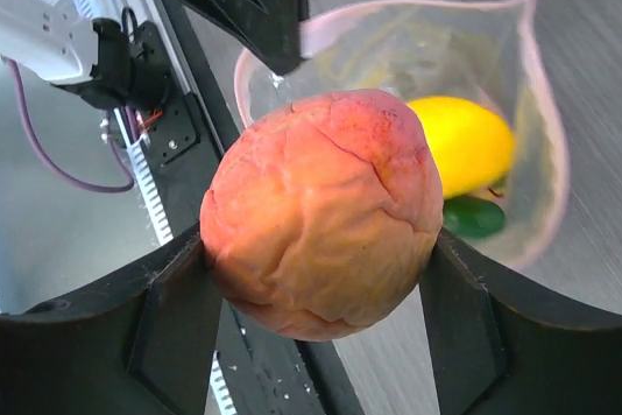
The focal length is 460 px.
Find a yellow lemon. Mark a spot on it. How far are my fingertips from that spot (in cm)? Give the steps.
Where the fingertips would meet: at (324, 226), depth ≈ 14.9 cm
Yellow lemon: at (468, 139), depth ≈ 25.4 cm
Forward = object depth - fingertip depth = 25.4 - 14.9 = 10.5 cm
Right of the fingertips ≈ 7.9 cm
Down from the fingertips ≈ -3.6 cm
Total distance = √(forward² + right² + down²) = √(10.5² + 7.9² + (-3.6)²) = 13.6 cm
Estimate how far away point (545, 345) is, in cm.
6.0
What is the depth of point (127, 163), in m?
0.62
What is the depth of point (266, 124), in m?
0.12
